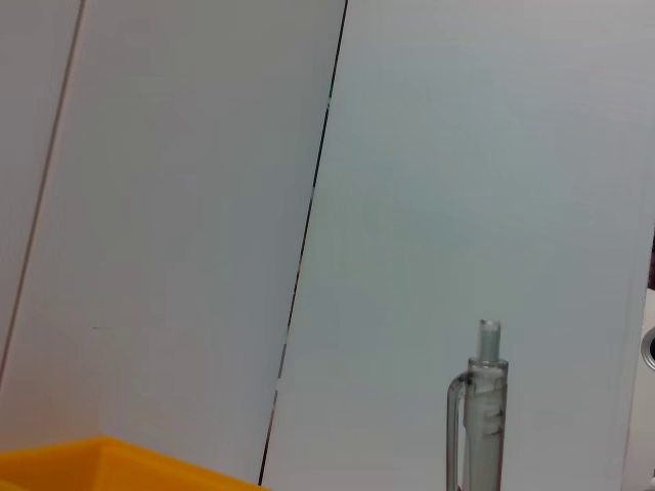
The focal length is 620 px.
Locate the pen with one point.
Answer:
(478, 419)

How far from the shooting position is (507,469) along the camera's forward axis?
27.03 inches

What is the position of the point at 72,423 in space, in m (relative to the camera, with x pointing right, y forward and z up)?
(-0.192, 0.487, -0.136)

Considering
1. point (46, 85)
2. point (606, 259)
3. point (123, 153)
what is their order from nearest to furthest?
point (46, 85)
point (123, 153)
point (606, 259)

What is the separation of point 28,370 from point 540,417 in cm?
51.3

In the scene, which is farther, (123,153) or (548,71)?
(548,71)

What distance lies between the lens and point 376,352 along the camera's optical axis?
29.42 inches

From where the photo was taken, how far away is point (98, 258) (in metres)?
0.488

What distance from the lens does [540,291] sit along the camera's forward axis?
0.695 m

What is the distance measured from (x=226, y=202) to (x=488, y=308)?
0.319m

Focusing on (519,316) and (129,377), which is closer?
(129,377)

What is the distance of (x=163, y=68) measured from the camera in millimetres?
522

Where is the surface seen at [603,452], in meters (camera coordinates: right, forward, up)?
(0.295, 0.657, -0.214)

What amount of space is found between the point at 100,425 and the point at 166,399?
0.267 ft

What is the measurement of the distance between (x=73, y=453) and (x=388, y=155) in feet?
1.568

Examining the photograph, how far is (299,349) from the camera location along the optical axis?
778 millimetres

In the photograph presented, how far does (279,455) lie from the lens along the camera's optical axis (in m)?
0.773

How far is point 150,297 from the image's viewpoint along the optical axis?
548 millimetres
